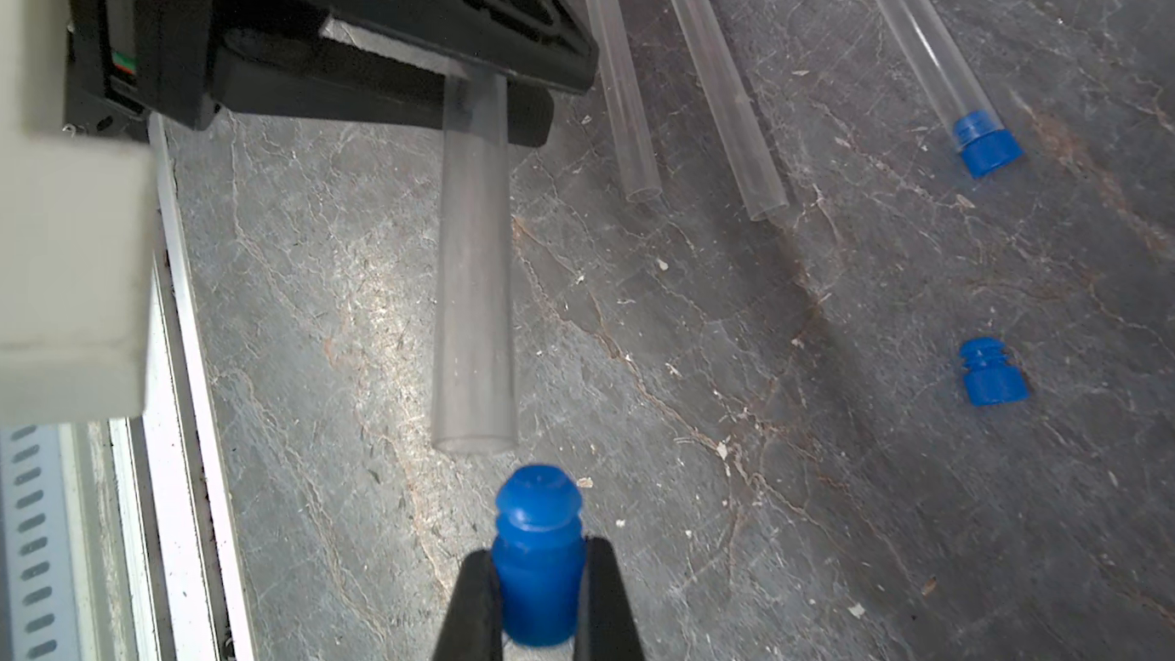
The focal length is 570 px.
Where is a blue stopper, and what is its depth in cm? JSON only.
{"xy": [542, 530], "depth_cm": 8.7}
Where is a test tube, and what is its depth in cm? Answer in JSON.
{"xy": [989, 147], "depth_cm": 20.7}
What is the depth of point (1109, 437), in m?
0.19
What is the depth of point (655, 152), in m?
0.25
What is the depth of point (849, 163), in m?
0.23
